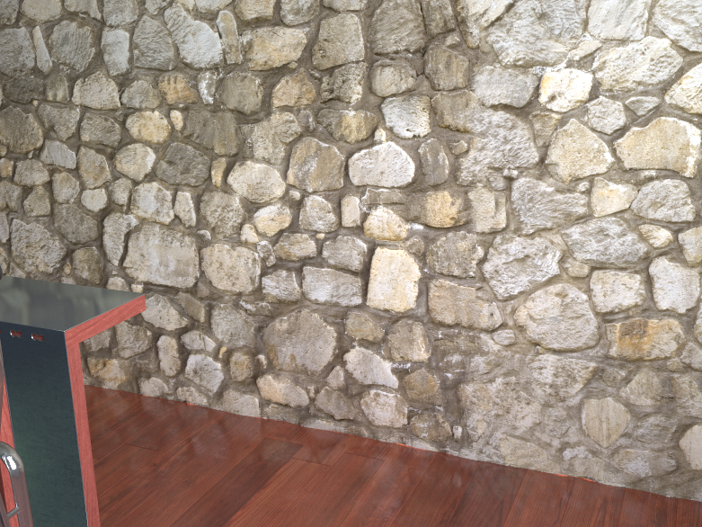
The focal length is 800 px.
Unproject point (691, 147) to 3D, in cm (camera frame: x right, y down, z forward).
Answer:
(88, -30, 207)

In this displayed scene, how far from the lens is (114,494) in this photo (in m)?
2.41

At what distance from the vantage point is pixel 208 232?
9.02ft

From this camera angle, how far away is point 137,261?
2917mm

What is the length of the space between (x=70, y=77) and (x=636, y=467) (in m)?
2.28

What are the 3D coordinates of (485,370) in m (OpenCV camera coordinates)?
(0.41, 0.33, 2.47)

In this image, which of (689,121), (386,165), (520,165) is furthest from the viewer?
(386,165)

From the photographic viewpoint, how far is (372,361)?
8.57 ft

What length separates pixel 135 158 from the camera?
2798 mm

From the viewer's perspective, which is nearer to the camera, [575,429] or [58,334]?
[58,334]

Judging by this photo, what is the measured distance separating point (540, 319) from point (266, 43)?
119 cm

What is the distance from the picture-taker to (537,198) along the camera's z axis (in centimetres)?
226

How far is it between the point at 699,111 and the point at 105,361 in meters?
2.27

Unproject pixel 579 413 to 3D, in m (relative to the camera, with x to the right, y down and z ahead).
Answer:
(0.68, 0.44, 2.38)

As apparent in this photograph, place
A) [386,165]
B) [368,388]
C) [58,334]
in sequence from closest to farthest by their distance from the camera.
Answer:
1. [58,334]
2. [386,165]
3. [368,388]

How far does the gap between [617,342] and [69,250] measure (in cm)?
202

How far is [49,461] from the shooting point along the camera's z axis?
5.84ft

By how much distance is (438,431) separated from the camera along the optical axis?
2.59m

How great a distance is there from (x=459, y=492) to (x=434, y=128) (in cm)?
108

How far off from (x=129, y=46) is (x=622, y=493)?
2123 millimetres

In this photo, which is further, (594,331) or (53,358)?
(594,331)

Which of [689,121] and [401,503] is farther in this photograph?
[401,503]

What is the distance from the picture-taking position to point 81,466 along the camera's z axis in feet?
5.73
